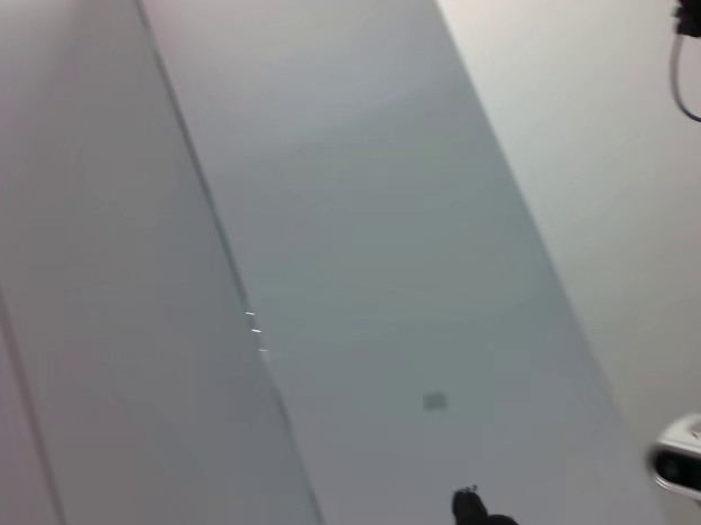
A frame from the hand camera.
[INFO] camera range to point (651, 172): 1070 mm
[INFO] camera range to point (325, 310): 920 mm
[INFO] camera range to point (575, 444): 844 mm
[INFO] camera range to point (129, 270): 767 mm
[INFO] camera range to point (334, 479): 889 mm
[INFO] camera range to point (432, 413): 879 mm
